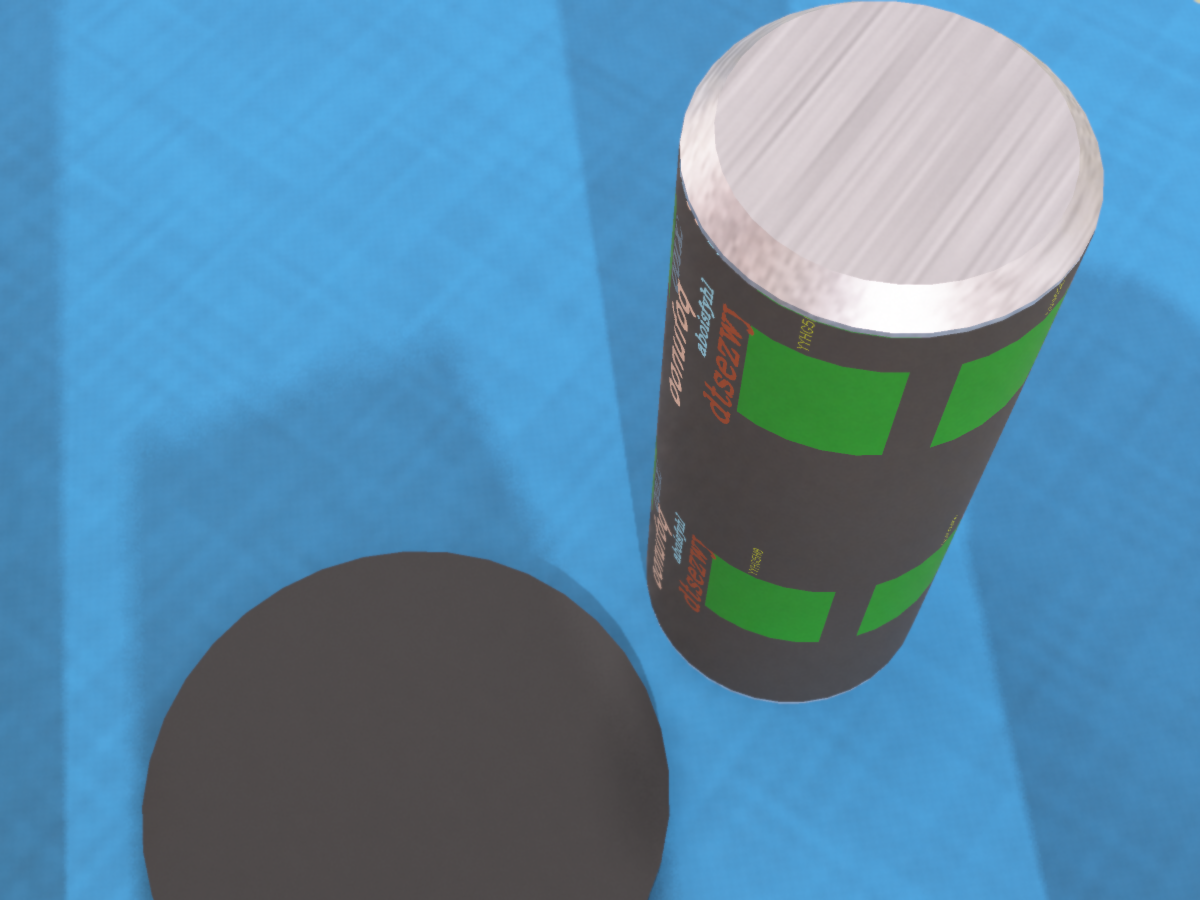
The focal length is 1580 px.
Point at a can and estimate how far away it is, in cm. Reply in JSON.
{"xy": [849, 328], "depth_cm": 18.7}
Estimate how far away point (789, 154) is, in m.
0.193
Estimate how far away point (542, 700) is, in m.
0.296
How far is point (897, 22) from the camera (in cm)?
20.4
